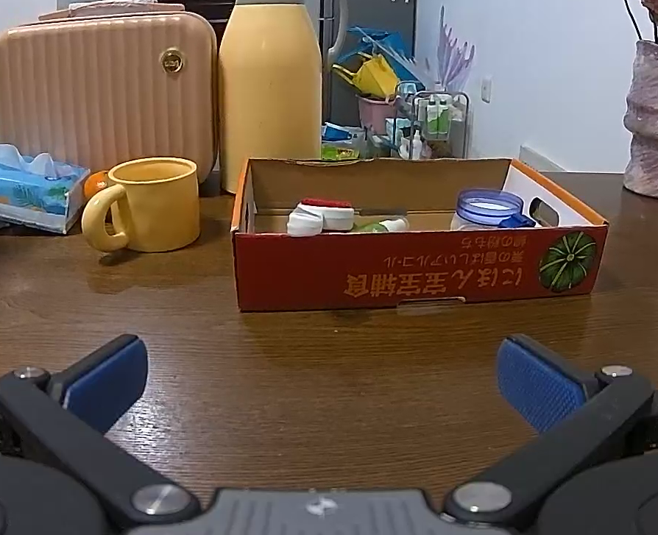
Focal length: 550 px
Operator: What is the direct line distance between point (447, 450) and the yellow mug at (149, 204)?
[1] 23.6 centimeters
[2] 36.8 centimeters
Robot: [2]
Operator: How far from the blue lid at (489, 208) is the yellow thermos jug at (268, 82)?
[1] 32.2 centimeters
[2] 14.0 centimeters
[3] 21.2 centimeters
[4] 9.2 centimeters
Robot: [1]
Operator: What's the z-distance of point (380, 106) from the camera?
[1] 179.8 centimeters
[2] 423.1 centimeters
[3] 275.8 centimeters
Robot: [3]
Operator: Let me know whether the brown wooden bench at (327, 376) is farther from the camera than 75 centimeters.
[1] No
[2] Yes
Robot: [1]
